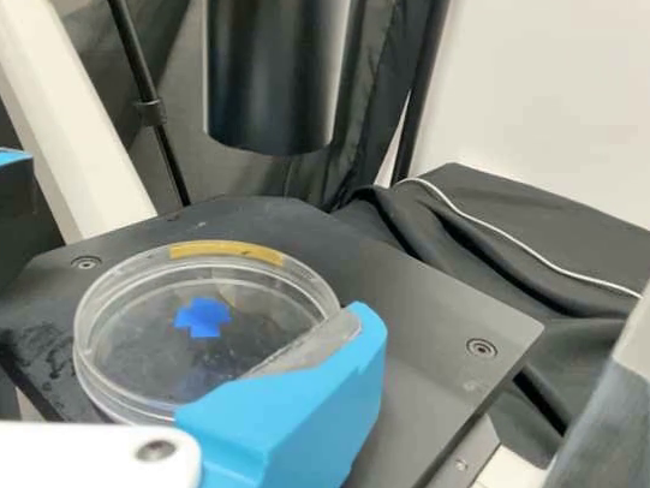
The black objective at (279, 67) lies at a distance from the black stage plate at (441, 332) of about 13.3 centimeters.
The z-distance from the camera to the black stage plate at (441, 332) is 23.1 centimeters.
The distance from the camera to the black objective at (279, 67) is 16.2 centimeters.
The surface at (463, 234) has a depth from the camera of 70.6 centimeters.
The distance between the lens and the surface at (514, 255) is 67.7 centimeters.
The photo places the surface at (603, 184) at a depth of 85.6 centimeters.
The segment joining the surface at (463, 234) and the surface at (514, 255) has a length of 7.1 centimeters.
The photo places the surface at (602, 340) at a depth of 54.1 centimeters.
